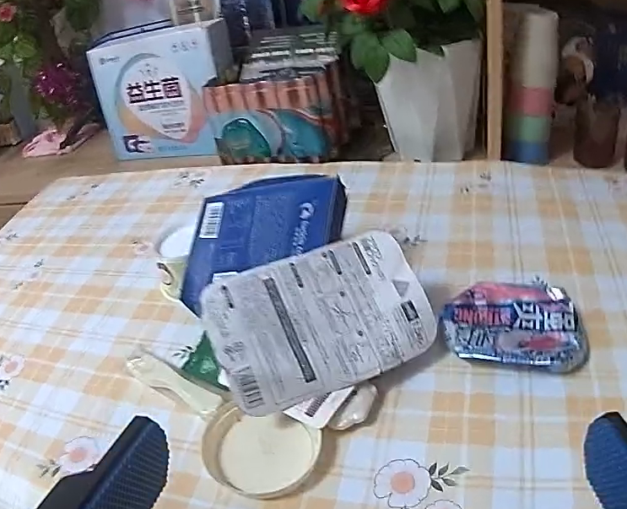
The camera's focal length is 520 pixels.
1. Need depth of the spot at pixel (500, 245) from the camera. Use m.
Close to 0.531 m.
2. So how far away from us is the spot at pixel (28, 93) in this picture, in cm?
Roughly 112.2 cm from the viewpoint.
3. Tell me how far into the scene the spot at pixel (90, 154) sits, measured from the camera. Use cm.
Estimated at 107.7 cm.
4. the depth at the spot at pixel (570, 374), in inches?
It's 14.8 in away.
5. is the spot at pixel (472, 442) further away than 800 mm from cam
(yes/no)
no
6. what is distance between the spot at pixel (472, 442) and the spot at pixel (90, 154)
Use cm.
~102.1 cm
